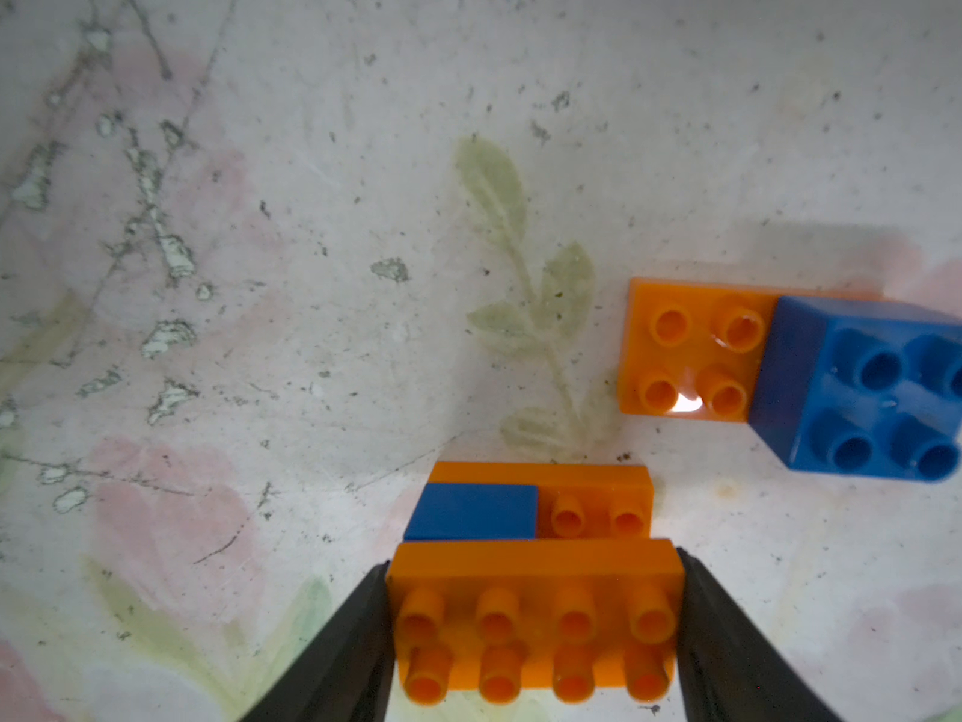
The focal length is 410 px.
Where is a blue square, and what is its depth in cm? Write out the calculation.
Location: (474, 512)
Edge pixels: (413, 512), (536, 512)
Size in the image = 536 - 413 = 123 px
Physical size ~ 3.1 cm
Distance = focal length * physical size / size in the image = 410 * 3.1 / 123 = 10.3 cm
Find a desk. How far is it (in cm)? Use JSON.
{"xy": [270, 251], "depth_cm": 10.6}
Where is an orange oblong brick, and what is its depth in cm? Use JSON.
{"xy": [536, 625], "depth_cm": 8.4}
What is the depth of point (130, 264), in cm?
10.9
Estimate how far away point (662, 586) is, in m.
0.083
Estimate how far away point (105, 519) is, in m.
0.136
